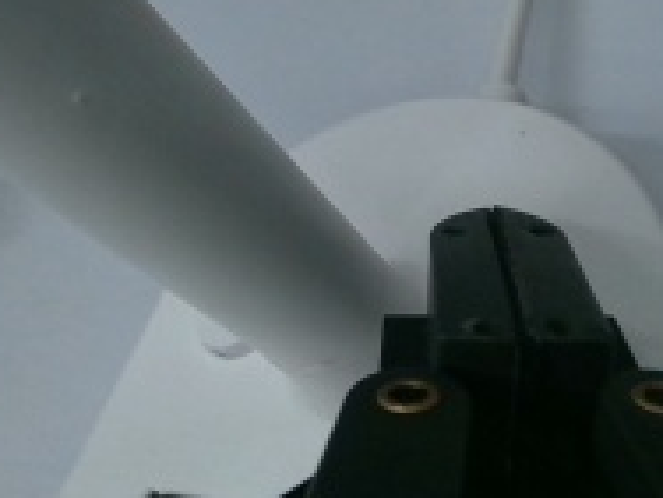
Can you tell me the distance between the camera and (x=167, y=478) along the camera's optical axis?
131 mm

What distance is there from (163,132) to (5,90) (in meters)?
0.014

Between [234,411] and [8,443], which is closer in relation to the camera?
[234,411]

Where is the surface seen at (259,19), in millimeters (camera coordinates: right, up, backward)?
(-22, 71, -236)

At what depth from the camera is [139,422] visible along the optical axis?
141mm

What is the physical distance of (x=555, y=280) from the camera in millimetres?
81

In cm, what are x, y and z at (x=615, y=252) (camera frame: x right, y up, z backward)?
(4.2, -0.1, -10.9)

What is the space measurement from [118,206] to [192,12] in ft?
0.644

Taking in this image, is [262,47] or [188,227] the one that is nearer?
[188,227]

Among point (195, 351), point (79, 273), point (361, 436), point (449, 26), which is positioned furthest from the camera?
point (79, 273)

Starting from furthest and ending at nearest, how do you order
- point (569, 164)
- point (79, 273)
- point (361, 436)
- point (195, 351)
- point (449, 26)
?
point (79, 273)
point (449, 26)
point (195, 351)
point (569, 164)
point (361, 436)

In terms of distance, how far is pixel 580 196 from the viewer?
0.117 meters

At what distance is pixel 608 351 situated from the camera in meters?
0.071

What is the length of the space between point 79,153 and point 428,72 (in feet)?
0.423

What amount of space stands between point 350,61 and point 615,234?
11.1 cm

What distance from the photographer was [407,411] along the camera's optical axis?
67 millimetres

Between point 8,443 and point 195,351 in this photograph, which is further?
point 8,443

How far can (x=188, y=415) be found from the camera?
0.445 ft

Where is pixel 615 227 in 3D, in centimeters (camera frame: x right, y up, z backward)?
(4.3, 0.3, -11.1)

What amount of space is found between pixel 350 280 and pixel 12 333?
15.4 centimetres

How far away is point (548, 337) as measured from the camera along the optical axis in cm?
7.1

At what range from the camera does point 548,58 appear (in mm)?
171
